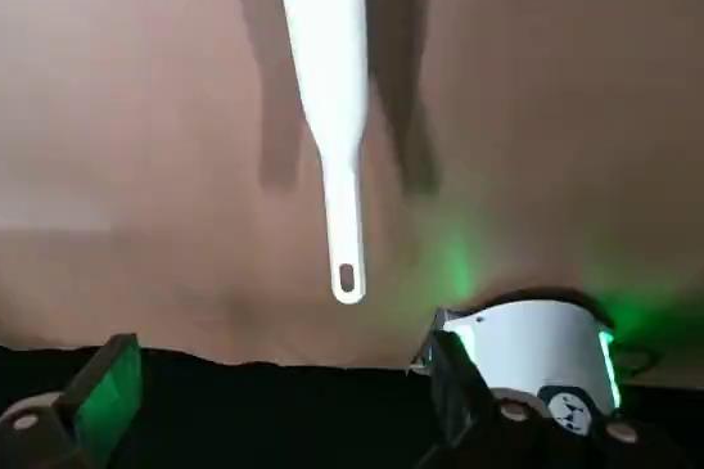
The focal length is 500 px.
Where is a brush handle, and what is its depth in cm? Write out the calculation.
Position in the image: (343, 202)
Opposite edges: (328, 231), (361, 229)
Size in pixels = √((361 - 328)² + (231 - 229)²) = 33 px
Physical size ≈ 2.2 cm
Depth = focal length × physical size / size in pixels = 500 × 2.2 / 33 = 33.3 cm
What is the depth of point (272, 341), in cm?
66.1
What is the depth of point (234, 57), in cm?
32.8
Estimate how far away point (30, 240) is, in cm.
51.3
